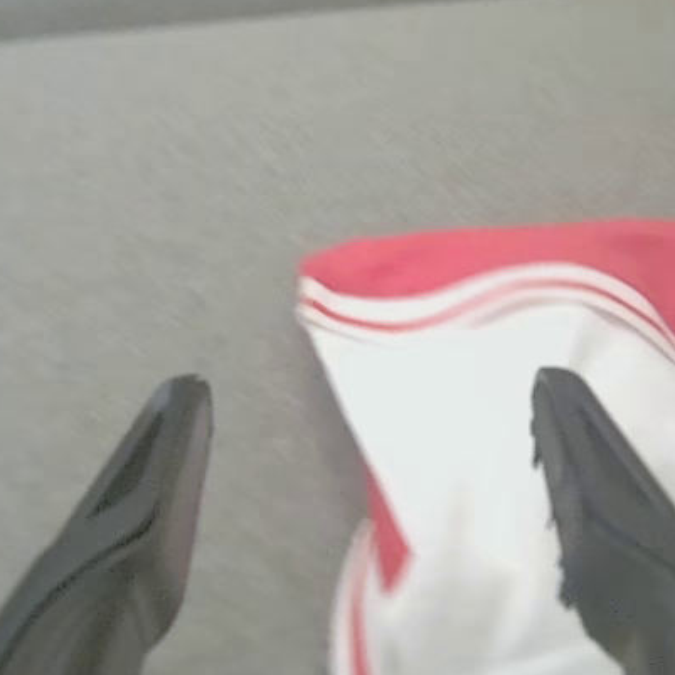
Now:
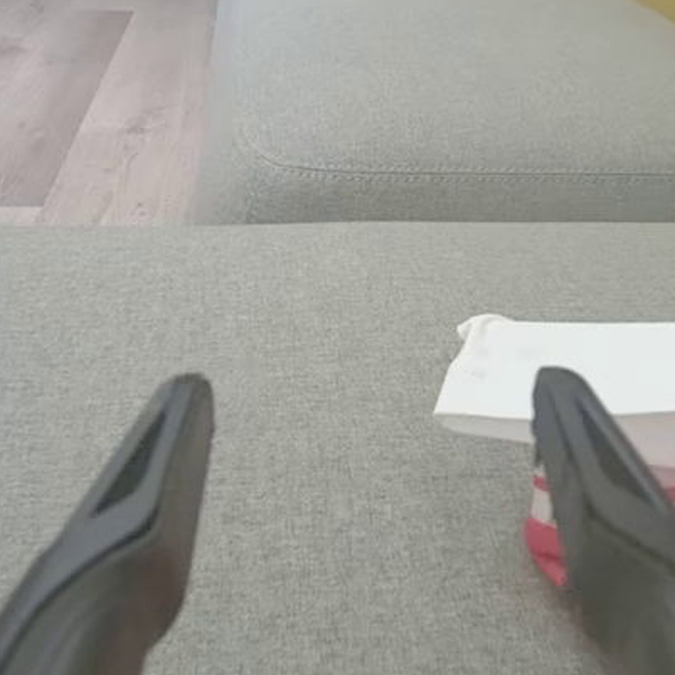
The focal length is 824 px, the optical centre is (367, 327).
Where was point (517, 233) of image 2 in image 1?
[174, 32]
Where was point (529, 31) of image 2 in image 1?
out of view
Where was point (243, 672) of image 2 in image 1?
out of view
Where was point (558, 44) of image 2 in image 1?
out of view
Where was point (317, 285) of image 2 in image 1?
out of view
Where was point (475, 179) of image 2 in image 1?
out of view
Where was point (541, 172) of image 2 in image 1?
out of view
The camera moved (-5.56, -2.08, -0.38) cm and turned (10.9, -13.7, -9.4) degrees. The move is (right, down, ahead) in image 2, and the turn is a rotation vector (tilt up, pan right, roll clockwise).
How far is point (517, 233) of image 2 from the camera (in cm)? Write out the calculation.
Match in image 1: (174, 32)
Lens distortion: small
Corrected for the turn = (174, 32) rotated by (-10.9, 13.7, 9.4) degrees = (413, 194)
Shift in x = 413 - 517 = -104 px
Pixels from centre = 413 - 367 = 46 px
Depth = (focal length * move right - pixels from centre * move ahead) / shift = (824 * (-5.56) - 46 * (-0.38)) / (-104) = (-4581.44 - (-17.48)) / (-104) = -4563.96 / (-104) = 43.9 cm
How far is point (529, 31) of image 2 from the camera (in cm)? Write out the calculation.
Match in image 1: out of view, so can't triangulate
Depth ≈ 79.2 cm
